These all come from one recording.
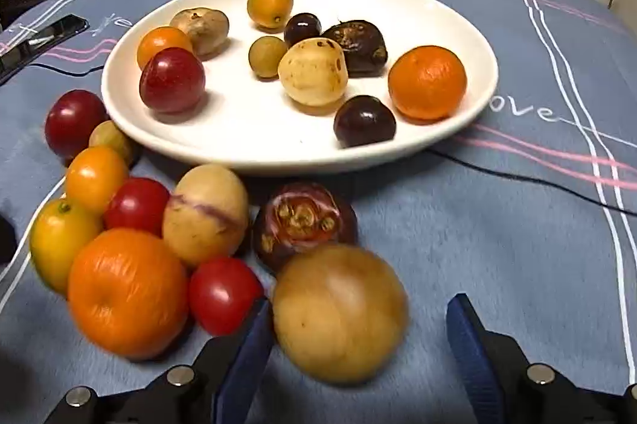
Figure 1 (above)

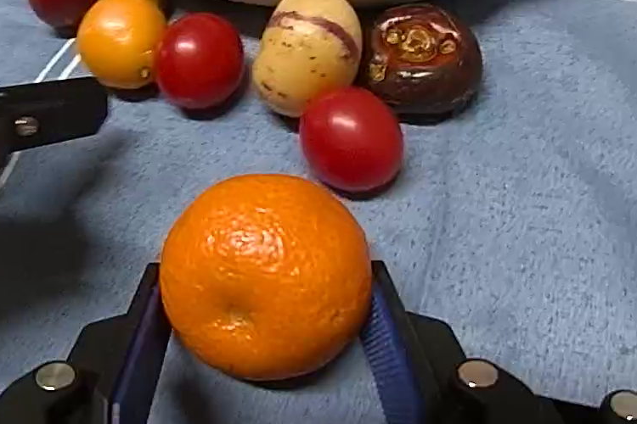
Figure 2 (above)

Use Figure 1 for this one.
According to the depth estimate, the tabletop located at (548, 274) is 6 in from the camera.
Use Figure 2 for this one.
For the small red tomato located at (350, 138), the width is 1 in.
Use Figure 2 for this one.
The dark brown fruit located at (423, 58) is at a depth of 6 in.
